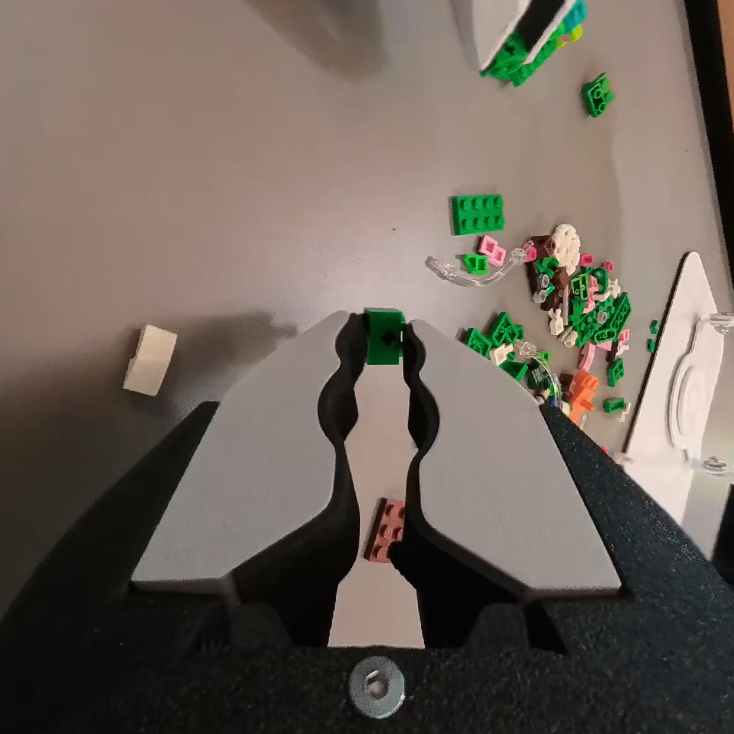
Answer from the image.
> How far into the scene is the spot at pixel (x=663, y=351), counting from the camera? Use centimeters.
37.0 cm
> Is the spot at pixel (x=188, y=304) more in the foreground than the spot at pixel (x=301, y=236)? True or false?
true
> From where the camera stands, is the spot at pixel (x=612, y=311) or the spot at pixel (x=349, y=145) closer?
the spot at pixel (x=349, y=145)
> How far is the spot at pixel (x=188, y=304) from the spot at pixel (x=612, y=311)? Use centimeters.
26.7 cm
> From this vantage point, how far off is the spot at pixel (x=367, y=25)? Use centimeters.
16.1 cm
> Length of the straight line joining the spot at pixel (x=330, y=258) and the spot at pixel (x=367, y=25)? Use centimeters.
8.2 cm
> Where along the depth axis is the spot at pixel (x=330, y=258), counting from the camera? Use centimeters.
16.2 cm
